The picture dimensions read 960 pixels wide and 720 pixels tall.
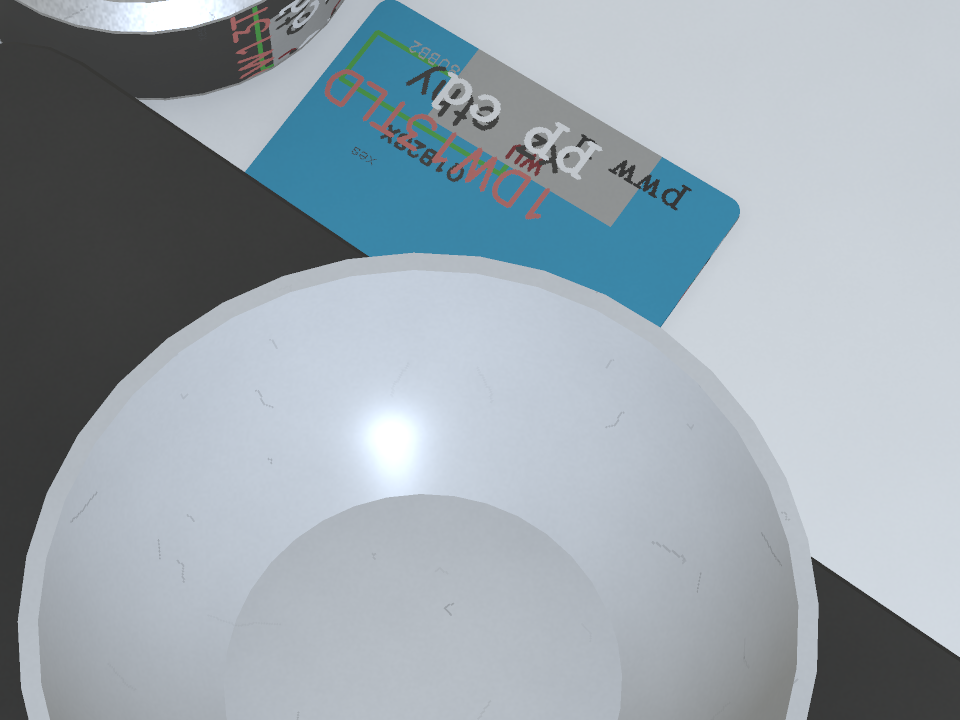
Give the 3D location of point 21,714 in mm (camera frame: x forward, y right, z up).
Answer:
(494, -72, -56)

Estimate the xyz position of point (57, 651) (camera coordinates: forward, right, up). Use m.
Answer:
(0.467, -0.063, -0.044)

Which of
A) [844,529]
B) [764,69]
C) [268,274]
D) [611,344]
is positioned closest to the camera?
[611,344]

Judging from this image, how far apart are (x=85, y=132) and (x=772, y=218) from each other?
147 mm

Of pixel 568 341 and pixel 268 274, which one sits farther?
pixel 268 274

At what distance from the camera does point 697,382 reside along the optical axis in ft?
1.57

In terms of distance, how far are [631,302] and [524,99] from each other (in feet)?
0.16

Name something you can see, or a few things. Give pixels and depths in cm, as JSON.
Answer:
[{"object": "card", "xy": [487, 169], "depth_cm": 61.6}]

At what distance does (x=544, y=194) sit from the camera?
0.61m

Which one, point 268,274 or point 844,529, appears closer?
point 268,274

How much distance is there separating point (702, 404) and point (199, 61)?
0.17 meters

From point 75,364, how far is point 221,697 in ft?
0.21

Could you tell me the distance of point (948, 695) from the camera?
495mm

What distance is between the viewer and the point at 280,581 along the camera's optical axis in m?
0.50

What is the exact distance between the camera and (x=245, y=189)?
0.53 meters

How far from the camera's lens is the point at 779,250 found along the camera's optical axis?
609 millimetres

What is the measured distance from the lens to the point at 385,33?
628mm

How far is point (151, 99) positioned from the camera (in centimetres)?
61.9
